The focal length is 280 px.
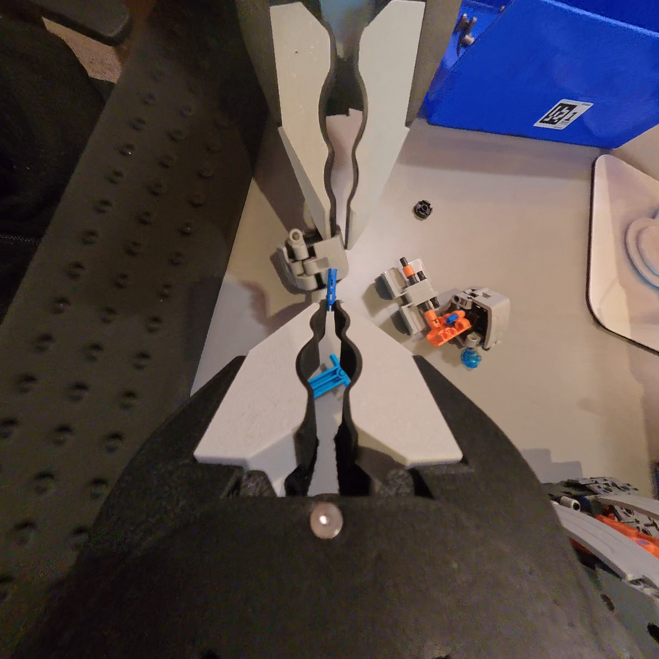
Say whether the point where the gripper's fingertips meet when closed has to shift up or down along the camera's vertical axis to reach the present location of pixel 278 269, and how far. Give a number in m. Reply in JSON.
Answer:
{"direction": "up", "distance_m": 0.030}

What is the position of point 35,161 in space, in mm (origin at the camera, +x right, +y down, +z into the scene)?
(-186, -107, 175)

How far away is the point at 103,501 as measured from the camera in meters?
0.14

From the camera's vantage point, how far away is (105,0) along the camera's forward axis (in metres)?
0.36

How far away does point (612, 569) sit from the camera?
0.388ft

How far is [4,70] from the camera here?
180mm

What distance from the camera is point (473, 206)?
0.876ft

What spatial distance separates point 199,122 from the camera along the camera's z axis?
0.637 ft

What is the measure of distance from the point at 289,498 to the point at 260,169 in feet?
0.78

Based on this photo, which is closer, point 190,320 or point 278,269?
point 190,320

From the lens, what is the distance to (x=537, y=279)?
267 millimetres

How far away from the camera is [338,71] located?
147 millimetres

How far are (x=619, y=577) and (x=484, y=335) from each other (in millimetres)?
138

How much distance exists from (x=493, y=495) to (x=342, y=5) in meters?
0.20

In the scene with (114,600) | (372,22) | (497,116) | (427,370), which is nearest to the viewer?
(114,600)

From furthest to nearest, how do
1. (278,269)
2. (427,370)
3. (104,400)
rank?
1. (278,269)
2. (104,400)
3. (427,370)

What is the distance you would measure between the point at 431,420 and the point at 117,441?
0.16m

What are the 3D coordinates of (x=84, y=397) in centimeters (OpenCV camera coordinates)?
(-12.9, 3.6, 14.5)

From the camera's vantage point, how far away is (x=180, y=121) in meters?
0.19

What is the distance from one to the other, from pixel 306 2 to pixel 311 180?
0.216 ft

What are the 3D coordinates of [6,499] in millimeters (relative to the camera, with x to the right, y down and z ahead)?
(-152, 80, 130)

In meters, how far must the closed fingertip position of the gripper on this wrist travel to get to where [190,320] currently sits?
0.09

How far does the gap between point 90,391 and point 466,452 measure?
178mm

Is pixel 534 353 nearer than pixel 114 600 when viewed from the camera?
No

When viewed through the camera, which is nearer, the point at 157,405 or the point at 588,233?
the point at 157,405

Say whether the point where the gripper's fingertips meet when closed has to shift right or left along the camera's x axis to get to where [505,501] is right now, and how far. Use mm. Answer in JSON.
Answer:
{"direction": "right", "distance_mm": 35}

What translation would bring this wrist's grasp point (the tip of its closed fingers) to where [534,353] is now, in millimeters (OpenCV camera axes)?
(183, 37, 95)
